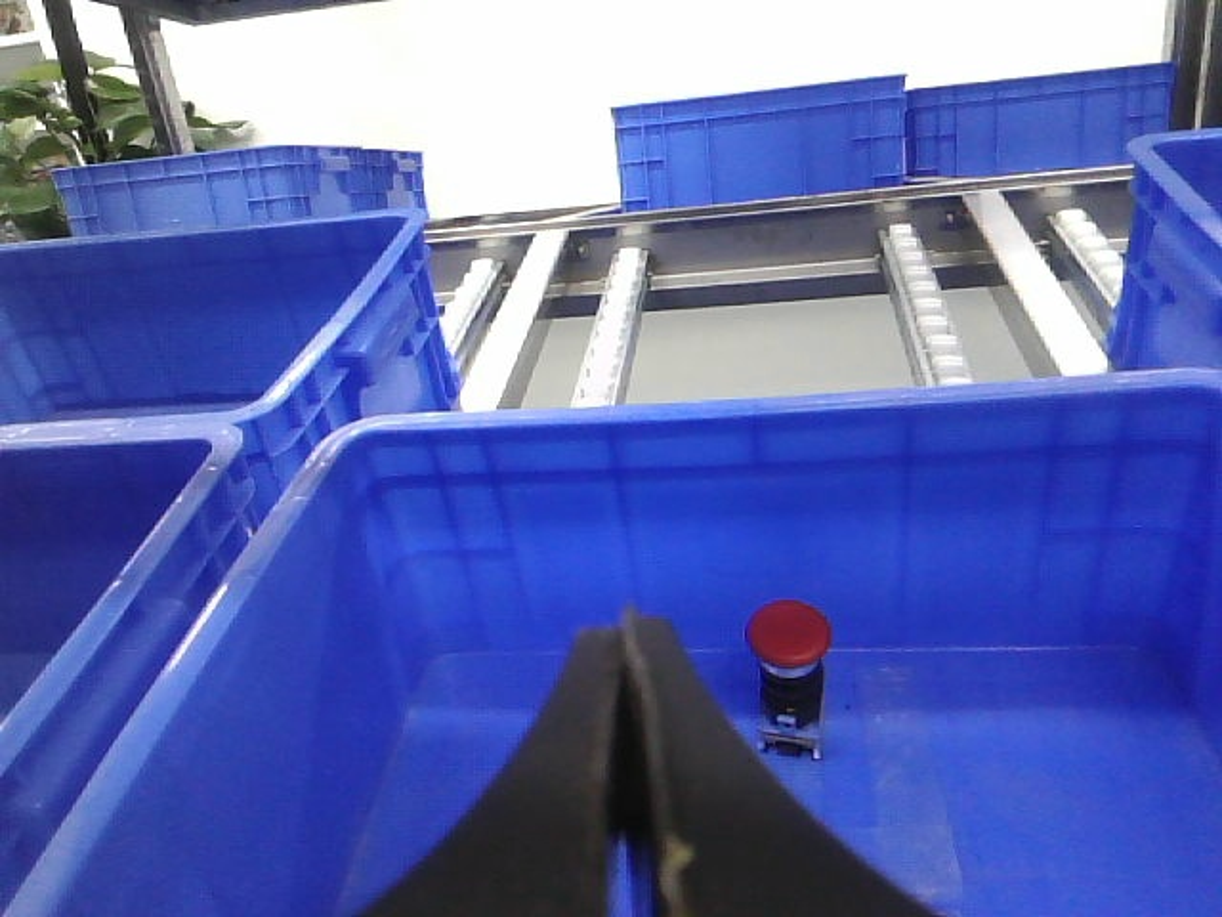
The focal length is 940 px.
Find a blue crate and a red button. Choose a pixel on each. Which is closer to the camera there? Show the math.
Blue crate: at (833, 134), depth ≈ 139.9 cm
Red button: at (787, 631), depth ≈ 43.7 cm
Compare the depths: 43.7 < 139.9
Answer: red button
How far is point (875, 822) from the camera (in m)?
0.434
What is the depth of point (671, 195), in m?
1.463
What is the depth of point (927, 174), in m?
1.726
